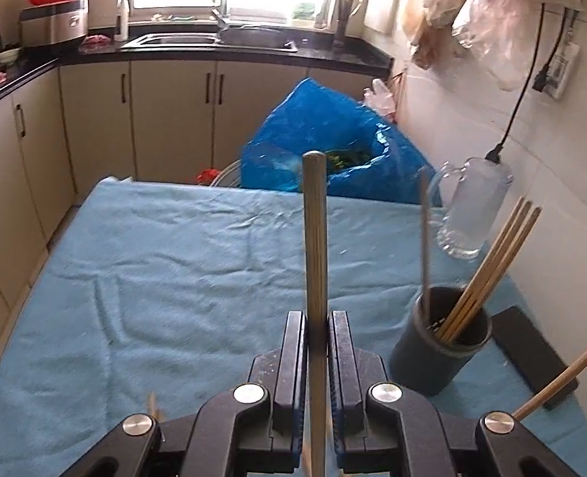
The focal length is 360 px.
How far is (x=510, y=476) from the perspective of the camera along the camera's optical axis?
0.152 ft

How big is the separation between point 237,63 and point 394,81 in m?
0.631

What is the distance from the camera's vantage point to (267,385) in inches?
3.40

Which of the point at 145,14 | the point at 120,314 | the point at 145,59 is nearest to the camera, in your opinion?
the point at 120,314

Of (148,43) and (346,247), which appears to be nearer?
(346,247)

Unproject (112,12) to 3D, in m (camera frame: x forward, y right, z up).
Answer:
(1.503, -1.010, 1.207)

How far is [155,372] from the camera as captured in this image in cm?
33.4

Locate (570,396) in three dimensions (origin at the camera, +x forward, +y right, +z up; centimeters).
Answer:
(34.1, 36.1, -21.6)

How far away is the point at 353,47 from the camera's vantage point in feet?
5.429

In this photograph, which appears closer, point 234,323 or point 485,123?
point 234,323

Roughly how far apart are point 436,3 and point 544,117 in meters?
0.461

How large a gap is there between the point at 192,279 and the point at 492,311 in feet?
1.364

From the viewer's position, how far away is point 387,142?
0.717 m

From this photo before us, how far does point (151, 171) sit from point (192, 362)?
141.5 cm

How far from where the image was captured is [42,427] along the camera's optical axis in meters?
0.251

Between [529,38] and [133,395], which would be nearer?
[133,395]

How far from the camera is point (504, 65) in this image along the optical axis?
0.582 meters

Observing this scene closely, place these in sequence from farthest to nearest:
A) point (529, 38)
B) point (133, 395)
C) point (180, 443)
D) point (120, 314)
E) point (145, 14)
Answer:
point (145, 14), point (529, 38), point (120, 314), point (133, 395), point (180, 443)

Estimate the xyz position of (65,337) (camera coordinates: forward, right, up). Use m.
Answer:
(0.338, -0.258, -0.112)

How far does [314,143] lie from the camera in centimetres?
84.8

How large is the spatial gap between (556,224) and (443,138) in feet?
1.643

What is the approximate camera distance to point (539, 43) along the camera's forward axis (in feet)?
1.694

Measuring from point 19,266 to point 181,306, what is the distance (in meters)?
1.175
